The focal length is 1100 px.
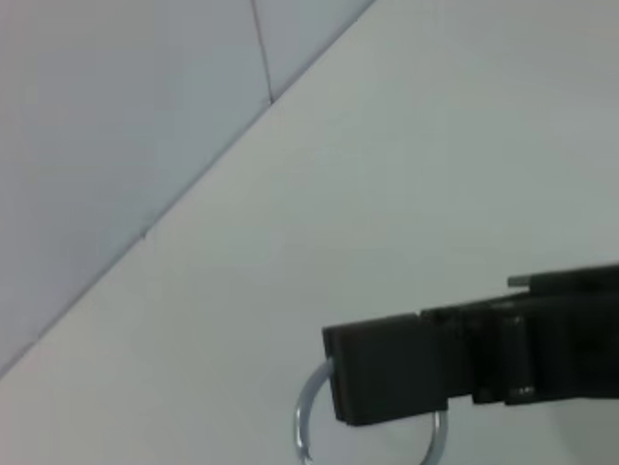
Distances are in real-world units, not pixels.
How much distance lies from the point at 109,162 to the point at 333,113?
5.30 inches

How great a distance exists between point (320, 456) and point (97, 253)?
150 mm

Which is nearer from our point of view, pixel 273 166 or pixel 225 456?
pixel 225 456

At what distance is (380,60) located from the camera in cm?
61.3

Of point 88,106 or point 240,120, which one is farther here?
point 240,120

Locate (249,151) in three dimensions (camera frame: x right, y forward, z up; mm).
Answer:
(-31, 576, 41)

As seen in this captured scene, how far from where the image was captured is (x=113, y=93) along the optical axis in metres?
0.492

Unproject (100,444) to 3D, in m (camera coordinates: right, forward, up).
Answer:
(-0.088, 0.470, -0.090)

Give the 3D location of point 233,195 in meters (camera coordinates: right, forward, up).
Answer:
(-0.038, 0.558, 0.018)

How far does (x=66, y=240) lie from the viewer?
50.2cm

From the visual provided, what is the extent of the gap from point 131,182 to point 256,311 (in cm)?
8.5

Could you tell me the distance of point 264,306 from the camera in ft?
1.672

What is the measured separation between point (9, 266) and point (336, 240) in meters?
0.149

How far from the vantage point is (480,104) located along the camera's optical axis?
0.583 meters

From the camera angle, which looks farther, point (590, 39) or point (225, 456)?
point (590, 39)

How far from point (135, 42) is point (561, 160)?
0.700 ft

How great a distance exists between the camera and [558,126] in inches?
22.27

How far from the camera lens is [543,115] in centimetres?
57.3

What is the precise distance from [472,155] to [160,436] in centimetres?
21.3

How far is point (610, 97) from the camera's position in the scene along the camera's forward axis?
1.889 feet

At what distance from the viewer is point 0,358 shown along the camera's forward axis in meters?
0.497
